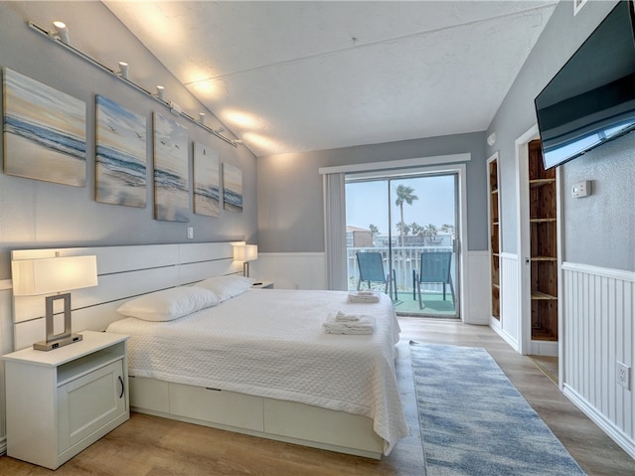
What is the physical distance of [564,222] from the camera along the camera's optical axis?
2105mm

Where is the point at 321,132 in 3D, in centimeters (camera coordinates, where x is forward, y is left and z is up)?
(391, -6, 149)

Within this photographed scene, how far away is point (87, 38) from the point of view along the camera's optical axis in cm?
212

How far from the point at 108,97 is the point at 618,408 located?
13.4ft

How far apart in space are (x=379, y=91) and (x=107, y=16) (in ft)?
8.41

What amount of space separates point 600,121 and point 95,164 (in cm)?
334

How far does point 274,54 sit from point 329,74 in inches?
23.0

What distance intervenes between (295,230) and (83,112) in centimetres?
292

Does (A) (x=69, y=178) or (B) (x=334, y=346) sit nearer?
(B) (x=334, y=346)

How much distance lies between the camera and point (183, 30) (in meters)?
2.44

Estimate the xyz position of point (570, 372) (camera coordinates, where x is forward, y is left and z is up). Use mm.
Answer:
(2064, -1887, -999)

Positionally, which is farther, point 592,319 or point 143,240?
point 143,240

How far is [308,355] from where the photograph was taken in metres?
1.60

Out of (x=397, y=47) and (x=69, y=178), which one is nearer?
(x=69, y=178)

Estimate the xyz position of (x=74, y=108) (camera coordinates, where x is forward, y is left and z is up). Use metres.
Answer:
(1.96, 1.73, 0.92)

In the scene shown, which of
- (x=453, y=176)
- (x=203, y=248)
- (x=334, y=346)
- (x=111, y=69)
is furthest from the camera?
(x=453, y=176)

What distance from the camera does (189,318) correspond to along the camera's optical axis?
7.00ft

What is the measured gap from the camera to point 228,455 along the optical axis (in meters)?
1.55

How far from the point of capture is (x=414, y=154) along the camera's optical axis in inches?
156

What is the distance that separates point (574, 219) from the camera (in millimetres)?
1995

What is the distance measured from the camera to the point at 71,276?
163cm

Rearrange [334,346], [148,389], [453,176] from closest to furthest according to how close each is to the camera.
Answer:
1. [334,346]
2. [148,389]
3. [453,176]

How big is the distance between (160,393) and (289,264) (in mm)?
2762
